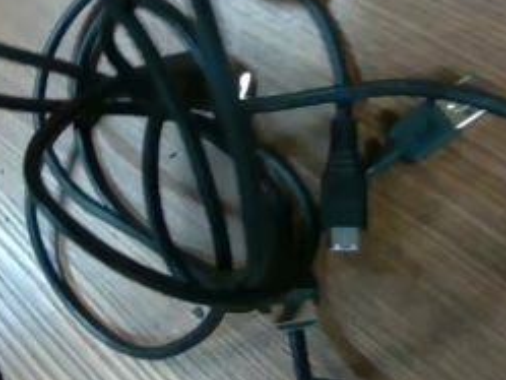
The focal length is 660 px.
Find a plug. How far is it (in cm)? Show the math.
Pixel: (344, 190)
Endpoints: (344, 108), (344, 250)
Apparent size = 250 - 108 = 142 px
Physical size ≈ 4.9 cm
Distance from the camera = focal length * physical size / apparent size = 660 * 4.9 / 142 = 22.8 cm
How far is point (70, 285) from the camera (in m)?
0.307
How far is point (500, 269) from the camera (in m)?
0.207
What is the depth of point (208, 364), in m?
0.266
